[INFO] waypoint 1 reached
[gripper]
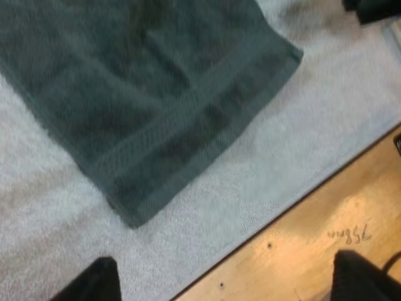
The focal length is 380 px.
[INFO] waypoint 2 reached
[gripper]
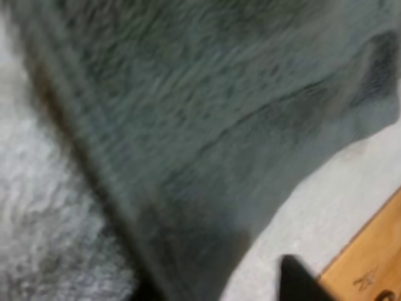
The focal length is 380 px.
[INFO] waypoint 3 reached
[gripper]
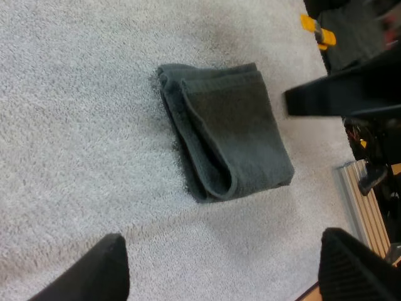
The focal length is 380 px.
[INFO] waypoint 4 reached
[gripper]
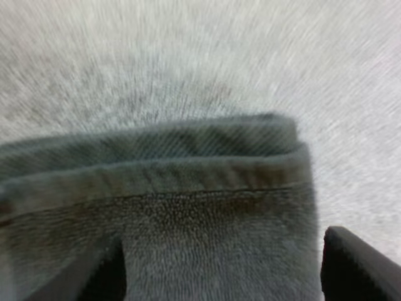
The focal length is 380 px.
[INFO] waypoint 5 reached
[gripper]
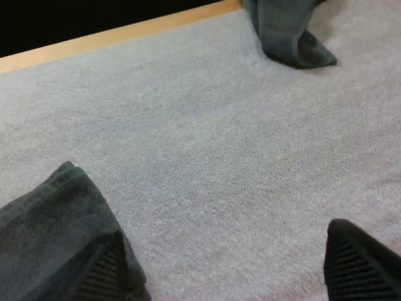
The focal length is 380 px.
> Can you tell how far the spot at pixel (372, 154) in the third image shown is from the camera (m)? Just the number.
1.277
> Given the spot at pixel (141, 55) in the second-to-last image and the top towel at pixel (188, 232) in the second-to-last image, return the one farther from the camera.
spot at pixel (141, 55) in the second-to-last image
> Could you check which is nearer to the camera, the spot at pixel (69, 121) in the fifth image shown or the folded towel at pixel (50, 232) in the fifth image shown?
folded towel at pixel (50, 232) in the fifth image shown
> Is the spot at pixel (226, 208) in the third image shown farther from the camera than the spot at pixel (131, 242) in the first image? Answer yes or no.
Yes
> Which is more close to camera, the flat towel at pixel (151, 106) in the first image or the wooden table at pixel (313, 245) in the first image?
flat towel
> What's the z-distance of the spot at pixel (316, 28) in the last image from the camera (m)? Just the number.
0.637
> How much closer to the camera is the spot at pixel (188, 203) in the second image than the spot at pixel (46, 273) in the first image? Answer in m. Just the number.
0.204
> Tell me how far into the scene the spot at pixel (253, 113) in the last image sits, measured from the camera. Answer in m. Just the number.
0.494
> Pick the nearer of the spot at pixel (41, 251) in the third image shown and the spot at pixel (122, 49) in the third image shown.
spot at pixel (41, 251) in the third image shown
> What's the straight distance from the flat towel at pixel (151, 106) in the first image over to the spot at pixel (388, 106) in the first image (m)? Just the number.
0.331
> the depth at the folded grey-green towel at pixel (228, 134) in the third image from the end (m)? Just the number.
0.401
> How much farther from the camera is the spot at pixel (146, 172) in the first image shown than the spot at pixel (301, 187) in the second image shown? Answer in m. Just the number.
0.197
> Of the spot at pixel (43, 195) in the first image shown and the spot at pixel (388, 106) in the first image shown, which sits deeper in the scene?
spot at pixel (388, 106) in the first image shown
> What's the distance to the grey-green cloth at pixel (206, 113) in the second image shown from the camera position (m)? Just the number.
0.097
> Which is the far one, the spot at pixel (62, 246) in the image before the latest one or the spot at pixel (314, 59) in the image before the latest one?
spot at pixel (314, 59) in the image before the latest one
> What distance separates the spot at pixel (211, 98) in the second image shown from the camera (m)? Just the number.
0.096
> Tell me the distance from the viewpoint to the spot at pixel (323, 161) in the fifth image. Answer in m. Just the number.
0.428
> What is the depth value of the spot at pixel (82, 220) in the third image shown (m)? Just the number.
0.285
